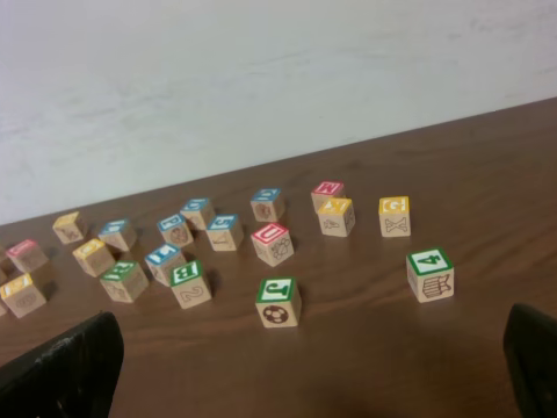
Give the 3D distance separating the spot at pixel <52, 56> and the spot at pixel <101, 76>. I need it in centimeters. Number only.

6.5

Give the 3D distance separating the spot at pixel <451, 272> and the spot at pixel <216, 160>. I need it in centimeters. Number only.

43.3

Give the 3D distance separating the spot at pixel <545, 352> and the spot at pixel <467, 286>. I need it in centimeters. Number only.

25.8

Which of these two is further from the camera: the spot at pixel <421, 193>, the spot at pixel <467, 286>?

spot at pixel <421, 193>

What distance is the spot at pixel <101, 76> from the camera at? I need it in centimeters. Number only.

55.8

